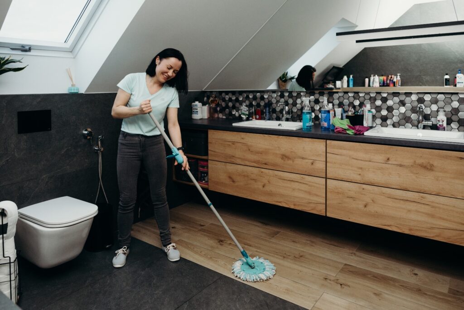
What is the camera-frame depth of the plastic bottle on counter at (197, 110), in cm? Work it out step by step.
Edge pixels: (196, 101), (196, 119)
Physical span across the line of sight ≈ 17.7 cm
Span in the image = 119 - 101 = 18 px
Focal length ≈ 360 px
Depth = focal length · physical span / span in the image = 360 · 17.7 / 18 = 354.0 cm
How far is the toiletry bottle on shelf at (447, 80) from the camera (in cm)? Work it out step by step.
Edge pixels: (446, 73), (446, 86)
Physical span across the line of sight ≈ 14.6 cm
Span in the image = 86 - 73 = 13 px
Depth = focal length · physical span / span in the image = 360 · 14.6 / 13 = 404.3 cm
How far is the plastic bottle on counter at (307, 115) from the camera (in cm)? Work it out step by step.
Edge pixels: (306, 97), (307, 130)
Physical span across the line of sight ≈ 24.9 cm
Span in the image = √((307 - 306)² + (130 - 97)²) = 33 px
Depth = focal length · physical span / span in the image = 360 · 24.9 / 33 = 271.6 cm
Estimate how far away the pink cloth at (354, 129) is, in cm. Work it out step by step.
Edge pixels: (334, 128), (369, 129)
Physical span across the line of sight ≈ 23.4 cm
Span in the image = √((369 - 334)² + (129 - 128)²) = 35 px
Depth = focal length · physical span / span in the image = 360 · 23.4 / 35 = 240.7 cm
